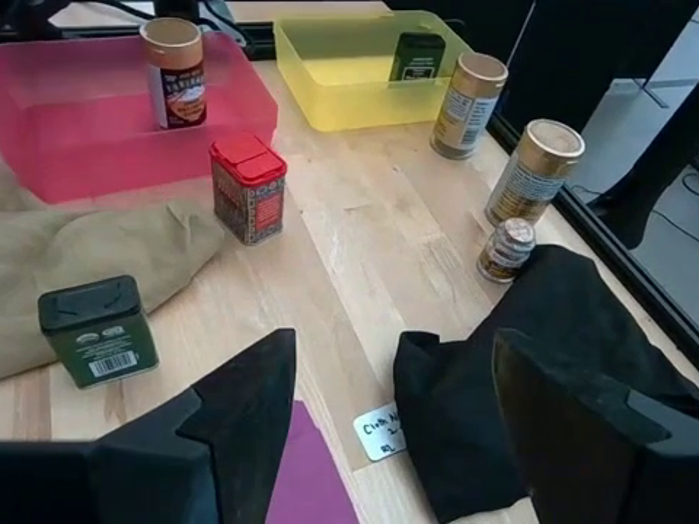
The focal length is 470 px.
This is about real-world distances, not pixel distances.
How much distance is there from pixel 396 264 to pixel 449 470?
20.6 centimetres

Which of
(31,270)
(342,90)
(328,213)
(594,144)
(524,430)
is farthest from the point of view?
(594,144)

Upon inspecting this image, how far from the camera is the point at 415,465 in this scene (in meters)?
0.327

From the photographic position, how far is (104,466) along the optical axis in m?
0.037

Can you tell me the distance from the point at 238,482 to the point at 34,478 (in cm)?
3.7

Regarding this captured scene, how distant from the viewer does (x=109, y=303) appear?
0.984ft

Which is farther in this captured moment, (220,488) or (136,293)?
(136,293)

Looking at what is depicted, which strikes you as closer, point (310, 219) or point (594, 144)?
point (310, 219)

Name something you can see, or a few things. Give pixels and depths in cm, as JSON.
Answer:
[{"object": "white card", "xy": [382, 434], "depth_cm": 35.5}, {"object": "tan cylinder", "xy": [172, 73], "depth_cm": 47.6}, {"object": "red box", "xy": [249, 185], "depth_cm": 39.5}, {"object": "dark block", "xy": [99, 334], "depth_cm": 30.4}]

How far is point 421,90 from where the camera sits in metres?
0.595

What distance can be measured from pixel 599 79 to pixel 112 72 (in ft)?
6.169

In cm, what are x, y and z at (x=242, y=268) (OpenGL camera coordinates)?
(-9.9, -0.6, -43.5)

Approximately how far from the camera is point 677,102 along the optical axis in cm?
278.6

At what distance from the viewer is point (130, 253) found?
38.2cm

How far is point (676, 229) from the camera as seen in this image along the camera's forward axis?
6.583ft

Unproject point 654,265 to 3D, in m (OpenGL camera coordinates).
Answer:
(1.195, -0.015, -1.836)

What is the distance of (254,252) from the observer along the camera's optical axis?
44.9 centimetres

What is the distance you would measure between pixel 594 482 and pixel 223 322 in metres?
0.359
